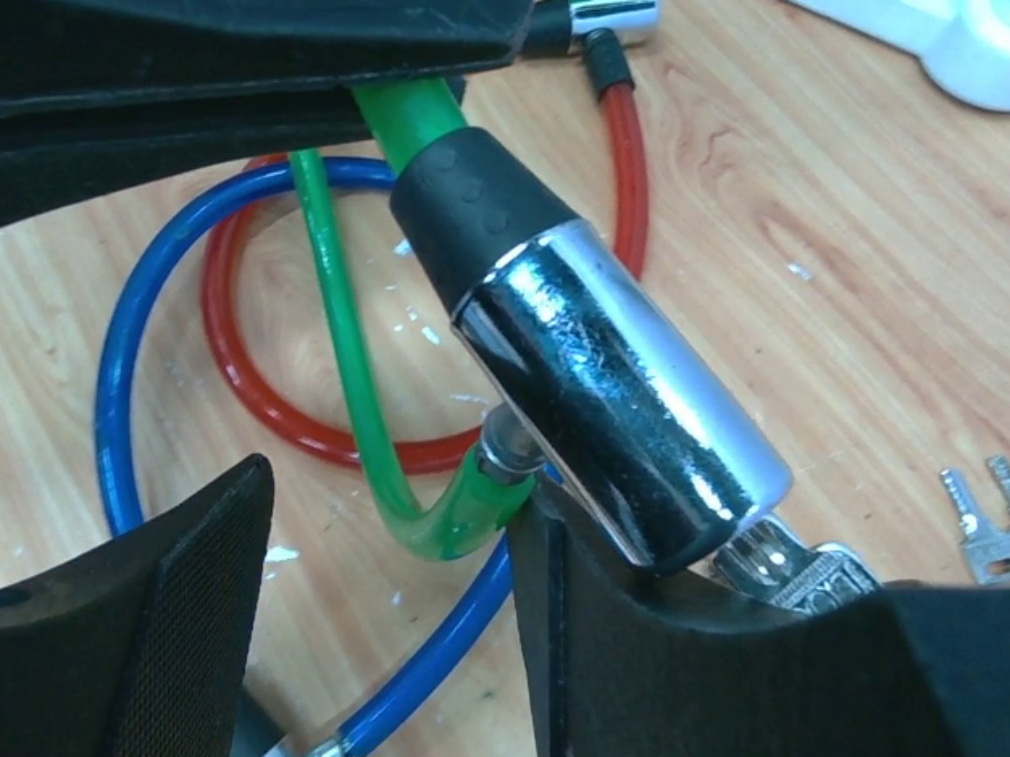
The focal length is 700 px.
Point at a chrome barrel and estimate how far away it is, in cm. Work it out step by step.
Pixel: (620, 405)
Opposite edges: (503, 257), (728, 538)
Span in the image = √((728 - 503)² + (538 - 257)²) = 360 px
True span ≈ 3.7 cm
Depth = focal length · true span / span in the image = 700 · 3.7 / 360 = 7.2 cm
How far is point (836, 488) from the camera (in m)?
0.252
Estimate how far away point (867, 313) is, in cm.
27.3
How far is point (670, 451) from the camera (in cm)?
6.9
